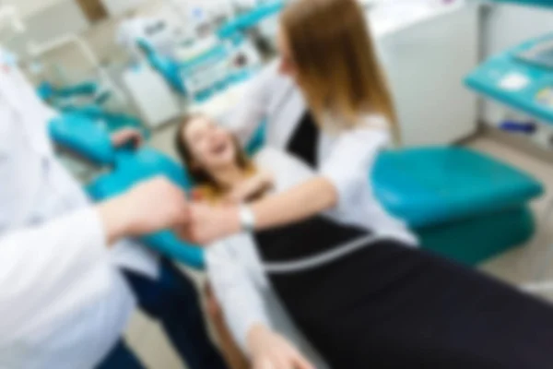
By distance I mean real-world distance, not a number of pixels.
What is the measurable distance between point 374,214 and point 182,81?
7.39 feet

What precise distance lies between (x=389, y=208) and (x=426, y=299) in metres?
0.58

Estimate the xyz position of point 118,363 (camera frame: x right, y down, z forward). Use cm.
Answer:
(-37, 42, 103)

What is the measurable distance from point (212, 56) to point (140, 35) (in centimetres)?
63

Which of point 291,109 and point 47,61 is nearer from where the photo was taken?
point 291,109

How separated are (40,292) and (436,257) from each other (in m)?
0.84

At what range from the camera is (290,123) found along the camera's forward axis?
4.03ft

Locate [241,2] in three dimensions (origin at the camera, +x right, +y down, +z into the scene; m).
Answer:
(-0.24, -1.25, 3.04)

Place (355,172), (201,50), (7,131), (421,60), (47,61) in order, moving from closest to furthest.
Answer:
(7,131) < (355,172) < (421,60) < (201,50) < (47,61)

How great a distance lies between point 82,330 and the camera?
2.79 feet

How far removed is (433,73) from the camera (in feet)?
6.59

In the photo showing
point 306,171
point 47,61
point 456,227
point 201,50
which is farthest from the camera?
point 47,61

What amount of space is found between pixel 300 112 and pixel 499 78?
21.9 inches

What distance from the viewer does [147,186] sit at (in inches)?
28.1

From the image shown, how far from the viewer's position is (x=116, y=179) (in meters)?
1.23

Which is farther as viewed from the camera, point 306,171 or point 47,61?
point 47,61

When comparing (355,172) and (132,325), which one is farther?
(132,325)

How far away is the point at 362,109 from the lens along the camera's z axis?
112 centimetres

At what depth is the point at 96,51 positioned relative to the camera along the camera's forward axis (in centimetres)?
389

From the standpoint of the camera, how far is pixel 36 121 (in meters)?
1.01

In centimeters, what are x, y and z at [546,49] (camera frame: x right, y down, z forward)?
(77, -38, 125)

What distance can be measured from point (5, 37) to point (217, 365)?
3.18 meters

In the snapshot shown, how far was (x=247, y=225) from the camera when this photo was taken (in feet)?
3.08
